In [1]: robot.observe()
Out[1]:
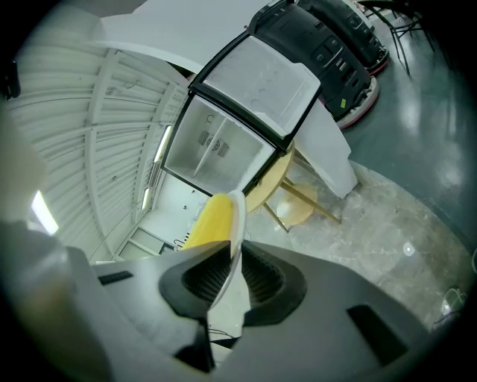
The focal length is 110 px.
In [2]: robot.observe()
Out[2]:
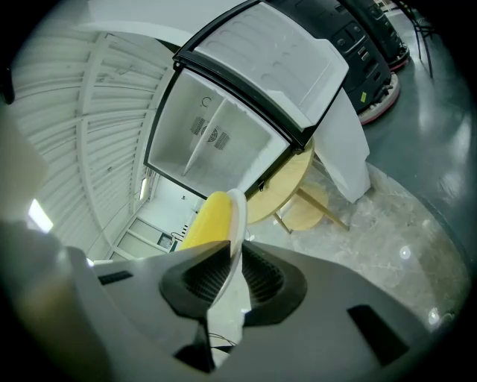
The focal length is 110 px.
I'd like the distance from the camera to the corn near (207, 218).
Around 13.2 cm.

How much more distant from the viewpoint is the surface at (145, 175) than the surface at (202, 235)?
The surface at (145, 175) sits 333.3 cm further back.

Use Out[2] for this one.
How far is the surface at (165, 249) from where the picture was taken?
The camera is 410.1 cm from the surface at (165, 249).

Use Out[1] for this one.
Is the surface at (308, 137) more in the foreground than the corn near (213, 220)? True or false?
False.

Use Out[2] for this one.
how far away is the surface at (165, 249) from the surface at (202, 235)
Around 567.6 cm, point to point.

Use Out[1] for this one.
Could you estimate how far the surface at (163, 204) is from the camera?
461.4 cm, roughly.

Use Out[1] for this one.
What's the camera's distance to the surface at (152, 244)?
Looks like 386.9 cm.

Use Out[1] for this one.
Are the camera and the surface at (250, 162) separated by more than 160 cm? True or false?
False.

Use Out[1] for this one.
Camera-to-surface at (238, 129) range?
Its depth is about 61.9 cm.

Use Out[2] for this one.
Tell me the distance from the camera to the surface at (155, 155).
Estimated at 40.7 cm.

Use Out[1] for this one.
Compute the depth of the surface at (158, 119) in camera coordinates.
I'd estimate 220.4 cm.

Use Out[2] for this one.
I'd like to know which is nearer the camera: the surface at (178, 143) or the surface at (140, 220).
The surface at (178, 143) is closer.

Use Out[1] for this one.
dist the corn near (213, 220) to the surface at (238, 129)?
Straight line: 62.3 cm.

